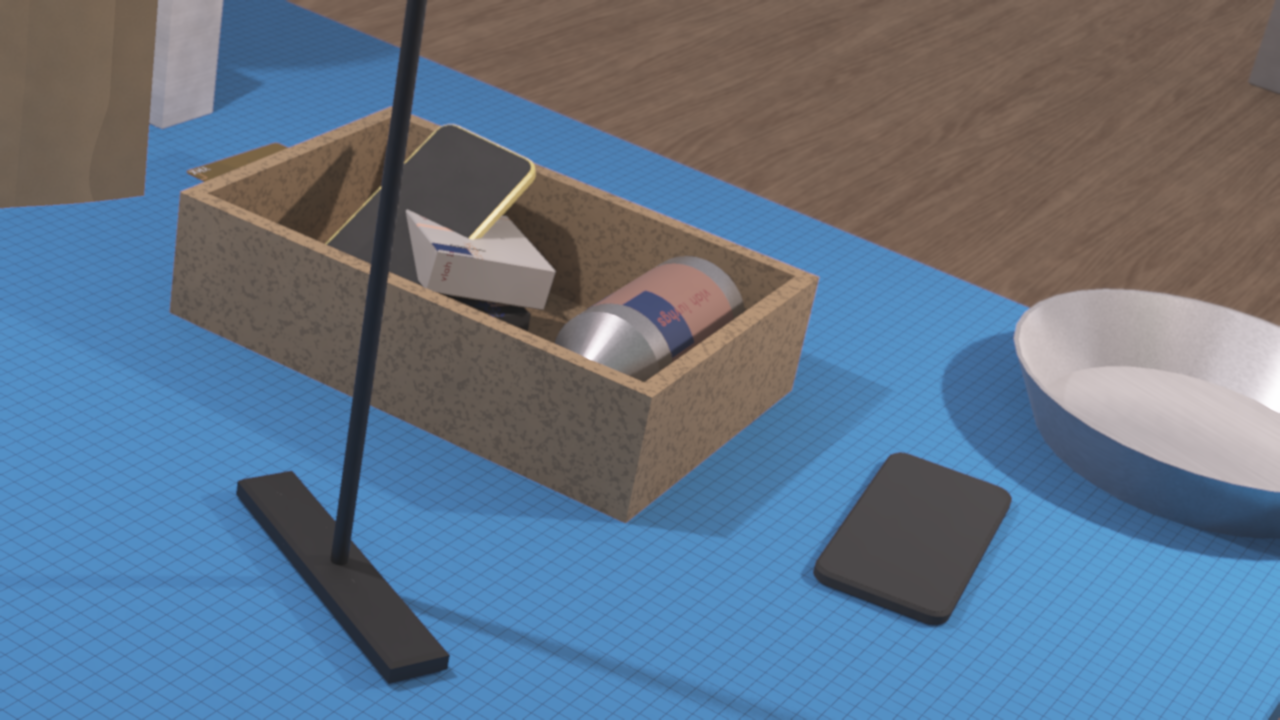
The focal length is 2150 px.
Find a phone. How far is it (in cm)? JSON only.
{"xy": [914, 538], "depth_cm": 112.2}
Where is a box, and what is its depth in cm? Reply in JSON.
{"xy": [480, 263], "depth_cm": 118.8}
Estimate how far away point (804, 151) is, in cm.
337.4
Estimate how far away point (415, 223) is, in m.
1.210
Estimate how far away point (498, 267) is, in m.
1.193
